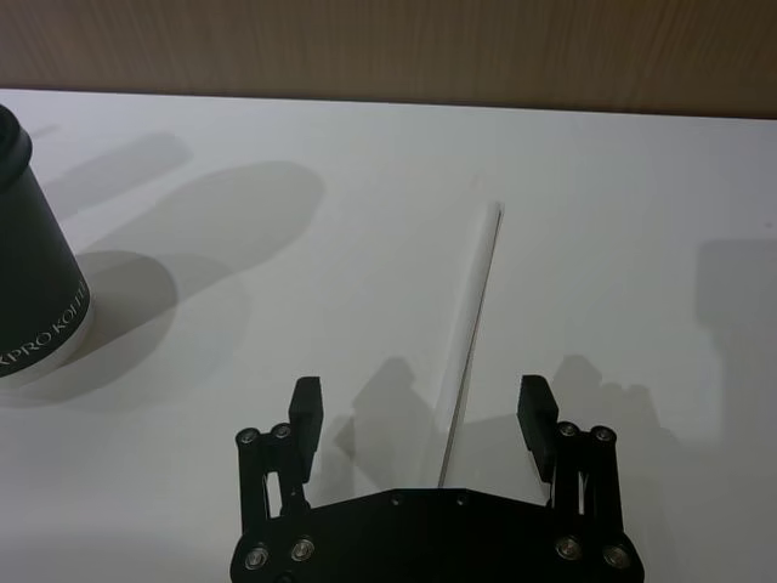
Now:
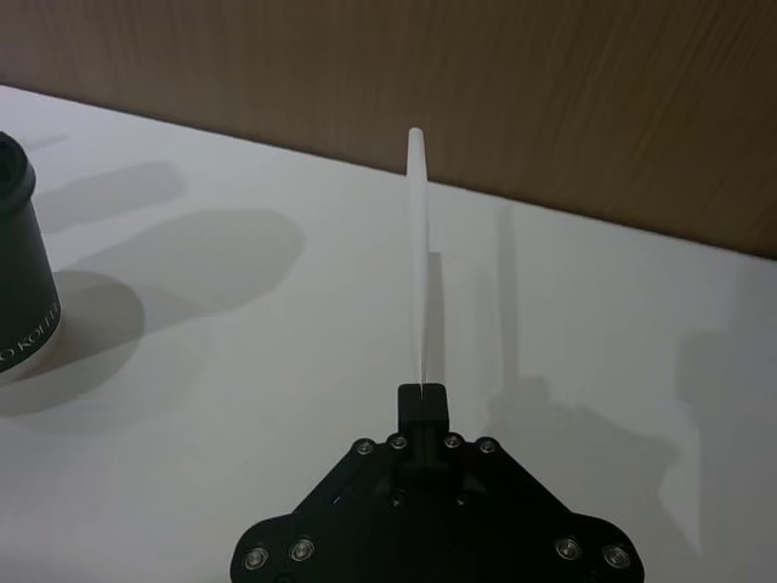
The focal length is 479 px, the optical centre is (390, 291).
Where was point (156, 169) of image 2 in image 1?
[156, 140]
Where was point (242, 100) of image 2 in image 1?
[230, 56]
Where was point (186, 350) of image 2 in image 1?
[223, 311]
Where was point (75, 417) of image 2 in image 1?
[126, 391]
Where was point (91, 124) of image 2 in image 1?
[82, 107]
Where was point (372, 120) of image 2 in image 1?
[369, 54]
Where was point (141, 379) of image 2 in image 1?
[183, 346]
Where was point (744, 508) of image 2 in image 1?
out of view
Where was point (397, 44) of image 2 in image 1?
out of view
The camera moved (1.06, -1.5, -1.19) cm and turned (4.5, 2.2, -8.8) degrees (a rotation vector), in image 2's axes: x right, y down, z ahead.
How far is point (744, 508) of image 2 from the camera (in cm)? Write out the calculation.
Match in image 1: out of view, so can't triangulate
Estimated depth ≈ 20.8 cm
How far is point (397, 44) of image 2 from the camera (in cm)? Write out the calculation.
Match in image 1: out of view, so can't triangulate
Estimated depth ≈ 34.2 cm
